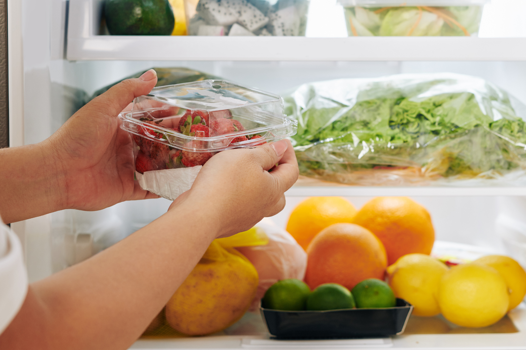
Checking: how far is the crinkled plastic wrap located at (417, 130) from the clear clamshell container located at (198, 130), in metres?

0.297 metres

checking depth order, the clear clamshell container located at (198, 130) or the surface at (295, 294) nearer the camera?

the clear clamshell container located at (198, 130)

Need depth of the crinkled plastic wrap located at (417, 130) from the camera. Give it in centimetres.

87.4 centimetres

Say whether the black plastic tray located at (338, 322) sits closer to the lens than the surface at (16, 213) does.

no

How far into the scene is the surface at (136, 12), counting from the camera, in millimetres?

840 millimetres

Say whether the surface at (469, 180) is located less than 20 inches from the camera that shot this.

no

